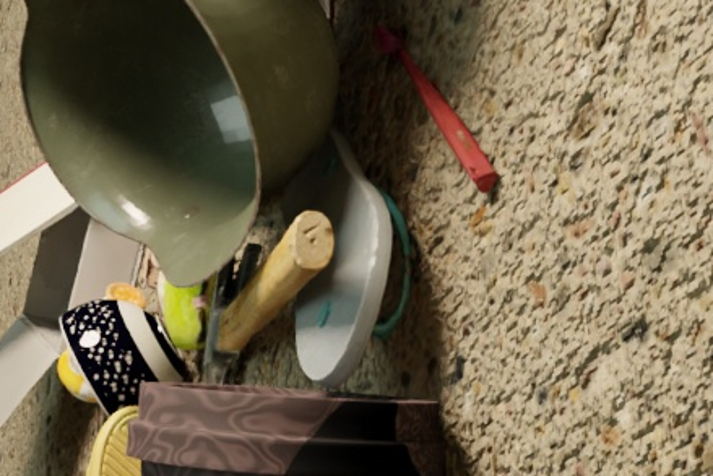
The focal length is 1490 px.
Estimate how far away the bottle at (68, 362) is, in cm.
129.7
